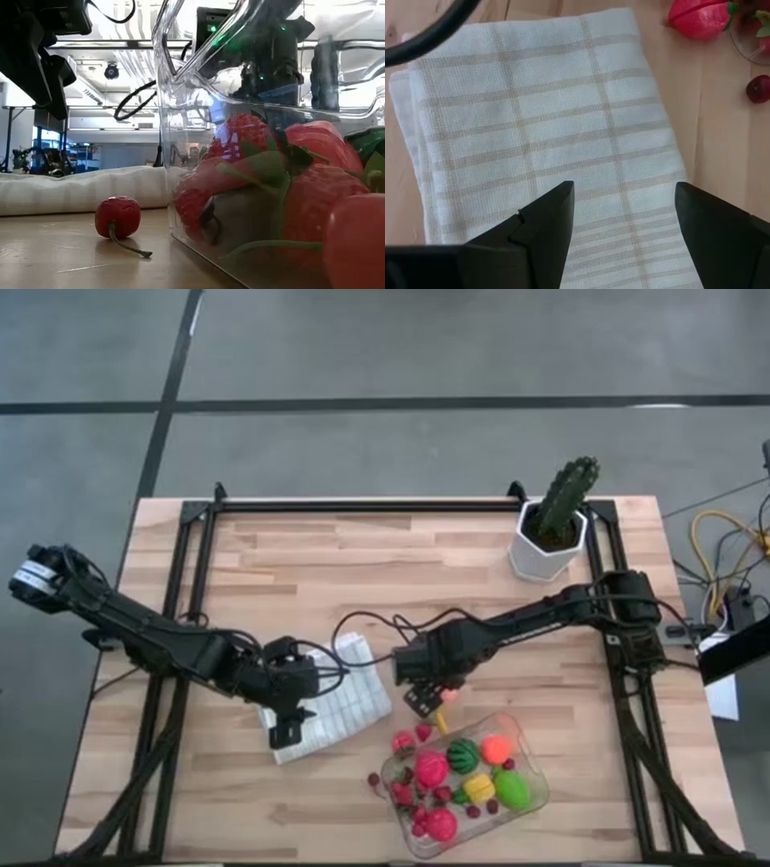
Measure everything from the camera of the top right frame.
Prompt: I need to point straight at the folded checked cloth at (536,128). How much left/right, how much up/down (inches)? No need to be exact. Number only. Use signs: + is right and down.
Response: (-2, 0)

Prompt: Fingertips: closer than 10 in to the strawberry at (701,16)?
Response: yes

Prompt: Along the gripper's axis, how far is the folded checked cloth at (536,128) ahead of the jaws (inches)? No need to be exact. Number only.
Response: 3

